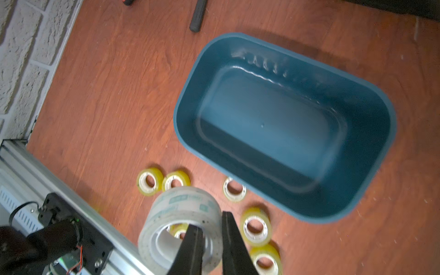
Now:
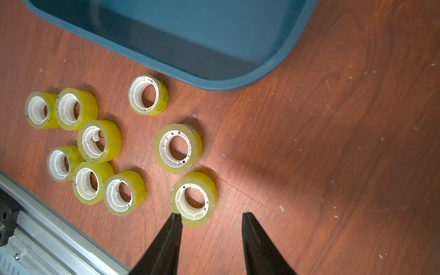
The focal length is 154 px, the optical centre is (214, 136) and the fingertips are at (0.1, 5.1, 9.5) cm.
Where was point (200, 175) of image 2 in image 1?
[269, 247]
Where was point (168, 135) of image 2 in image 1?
[249, 218]
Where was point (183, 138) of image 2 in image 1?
[259, 220]
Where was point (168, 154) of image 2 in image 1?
[247, 229]
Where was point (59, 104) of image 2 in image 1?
[166, 181]
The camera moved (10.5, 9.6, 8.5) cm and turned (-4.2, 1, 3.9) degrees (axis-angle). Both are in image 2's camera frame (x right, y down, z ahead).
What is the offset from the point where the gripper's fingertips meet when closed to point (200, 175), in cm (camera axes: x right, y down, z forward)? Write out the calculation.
Match in image 1: (269, 247)
Lens distortion: small
Corrected for the turn = (269, 247) rotated by (4.2, -1, -3.9) degrees = (270, 226)
Disparity in x = 270 - 200 = 70 px
Pixels from centre = 270 - 214 = 56 px
Depth = (focal length * move right - pixels from centre * move ahead) / disparity = (154 * 10.5 - 56 * 8.5) / 70 = (1617 - 476) / 70 = 1141 / 70 = 16.3 cm
Right of the camera ≈ -1.5 cm
Down from the camera ≈ 3.9 cm
Offset = (right, down, depth) - fingertips = (-1.5, 3.9, 16.3) - (0.1, 5.1, 9.5) = (-1.6, -1.2, 6.8) cm
Would closing now pinch that exact spot? no
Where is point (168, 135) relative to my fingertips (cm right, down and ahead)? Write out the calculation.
Match in image 1: (249, 218)
Lens distortion: small
Corrected for the turn = (249, 218) rotated by (4.2, -1, -3.9) degrees = (250, 201)
Disparity in x = 250 - 168 = 82 px
Pixels from centre = 250 - 214 = 36 px
Depth = (focal length * move right - pixels from centre * move ahead) / disparity = (154 * 10.5 - 36 * 8.5) / 82 = (1617 - 306) / 82 = 1311 / 82 = 16.0 cm
Right of the camera = (x - centre x) * depth / focal length = (168 - 214) * 16.0 / 154 = -4.8 cm
Down from the camera = (y - centre y) * depth / focal length = (135 - 136) * 16.0 / 154 = -0.1 cm
Offset = (right, down, depth) - fingertips = (-4.8, -0.1, 16.0) - (0.1, 5.1, 9.5) = (-4.9, -5.2, 6.5) cm
Would closing now pinch that exact spot? no
